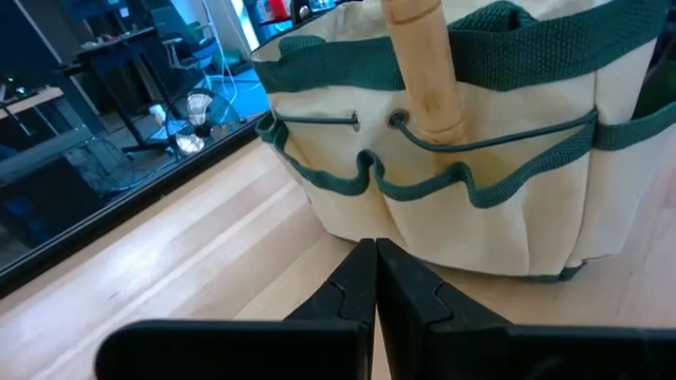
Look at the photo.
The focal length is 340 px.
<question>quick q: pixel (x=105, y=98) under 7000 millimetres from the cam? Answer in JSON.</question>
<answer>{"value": true}</answer>
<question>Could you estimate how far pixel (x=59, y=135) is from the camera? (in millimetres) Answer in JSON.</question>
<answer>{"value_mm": 2390}</answer>
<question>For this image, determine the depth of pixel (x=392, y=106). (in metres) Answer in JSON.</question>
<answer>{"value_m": 0.144}</answer>
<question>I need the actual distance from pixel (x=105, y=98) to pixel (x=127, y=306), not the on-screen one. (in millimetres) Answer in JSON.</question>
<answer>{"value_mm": 3469}</answer>
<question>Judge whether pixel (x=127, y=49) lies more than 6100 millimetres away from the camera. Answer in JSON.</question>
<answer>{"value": false}</answer>
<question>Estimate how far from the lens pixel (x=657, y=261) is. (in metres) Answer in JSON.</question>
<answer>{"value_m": 0.182}</answer>
